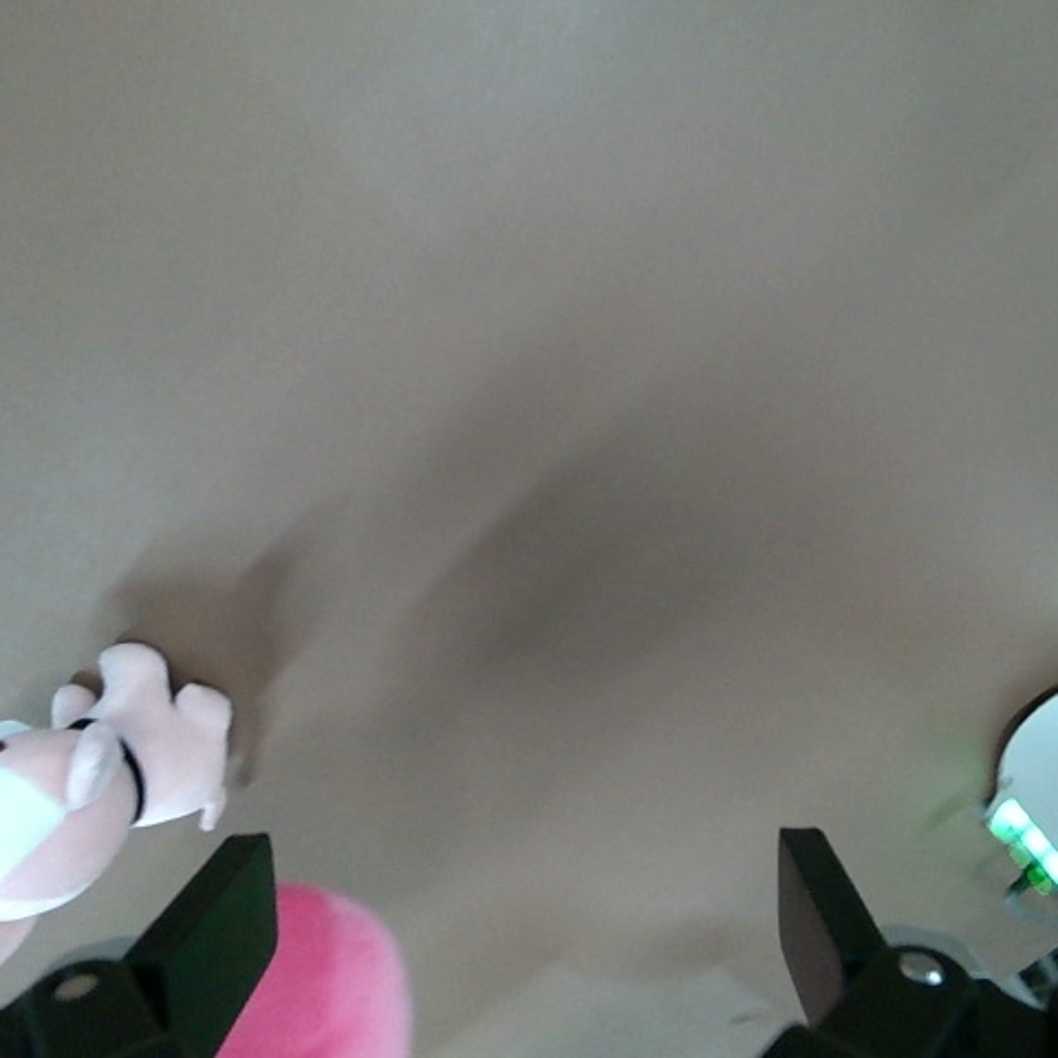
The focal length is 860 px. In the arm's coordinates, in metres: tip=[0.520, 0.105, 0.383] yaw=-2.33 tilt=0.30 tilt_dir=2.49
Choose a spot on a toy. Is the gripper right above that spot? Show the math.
Toy: pixel (16, 810)
Where the gripper would land: (533, 371)
Gap right in the image ≈ -0.278 m
Gap up in the image ≈ -0.188 m
Image right, in the arm's axes = (cos(yaw), sin(yaw)) = (cos(-2.33), sin(-2.33)) = (-0.688, -0.725)
Image up, in the arm's axes = (-sin(yaw), cos(yaw)) = (0.725, -0.688)
Move = gap right × image right + gap up × image up = -0.278 × (-0.688, -0.725) + (-0.188) × (0.725, -0.688) = (0.055, 0.331) m
New position = tip + move = (0.520, 0.105) + (0.055, 0.331) = (0.575, 0.436) m
Distance to move = √(0.055² + 0.331²) = 0.336 m
Lined up (within 0.02 m)? 0.336 ≥ 0.02, so no
